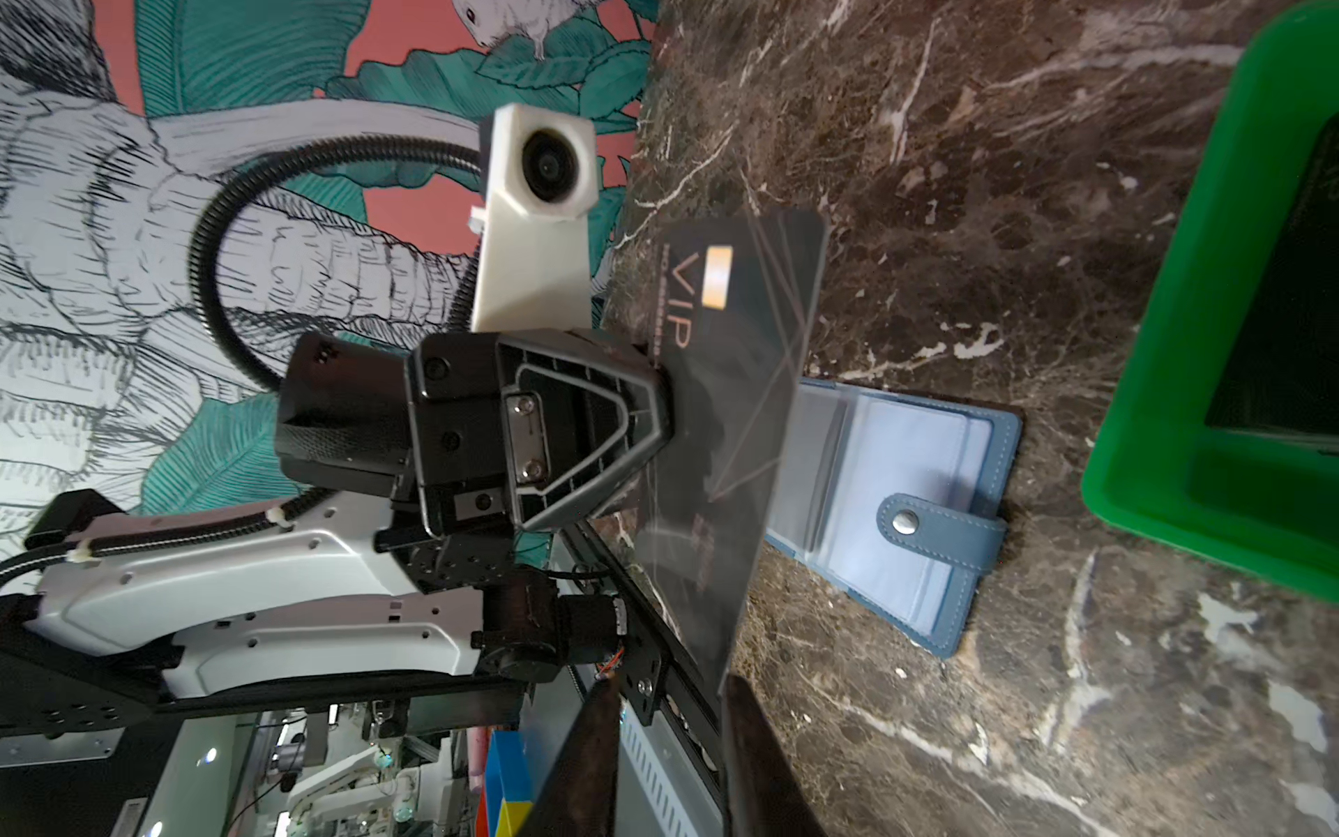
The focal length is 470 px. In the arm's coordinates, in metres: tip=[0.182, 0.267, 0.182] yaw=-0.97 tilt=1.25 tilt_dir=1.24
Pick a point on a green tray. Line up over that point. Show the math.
Green tray: pixel (1220, 469)
Spot straight below the gripper: (1068, 673)
Gap right in the picture ~ 0.058 m
Gap up in the picture ~ 0.056 m
Picture right, in the arm's axes = (cos(yaw), sin(yaw)) = (cos(-0.97), sin(-0.97)) = (0.565, -0.825)
Picture up, in the arm's axes = (-sin(yaw), cos(yaw)) = (0.825, 0.565)
Move = gap right * picture right + gap up * picture up = 0.058 * (0.565, -0.825) + 0.056 * (0.825, 0.565) = (0.079, -0.016) m
Target = tip + move = (0.182, 0.267) + (0.079, -0.016) = (0.261, 0.251) m
Distance to move = sqrt(0.079**2 + (-0.016)**2) = 0.081 m
Lined up before moving (within 0.02 m)? 0.081 >= 0.02, so no
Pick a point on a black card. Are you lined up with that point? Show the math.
Black card: pixel (741, 268)
Spot straight below the gripper: (1068, 673)
Gap right in the picture ~ 0.040 m, after correcting for the viewing angle (in raw pixels, the point is left of the landing spot)
Gap up in the picture ~ 0.071 m
Picture right, in the arm's axes = (cos(yaw), sin(yaw)) = (cos(-0.97), sin(-0.97)) = (0.565, -0.825)
Picture up, in the arm's axes = (-sin(yaw), cos(yaw)) = (0.825, 0.565)
Move = gap right * picture right + gap up * picture up = 0.040 * (0.565, -0.825) + 0.071 * (0.825, 0.565) = (0.081, 0.007) m
Target = tip + move = (0.182, 0.267) + (0.081, 0.007) = (0.263, 0.274) m
Distance to move = sqrt(0.081**2 + 0.007**2) = 0.081 m
Lined up (within 0.02 m)? 0.081 >= 0.02, so no
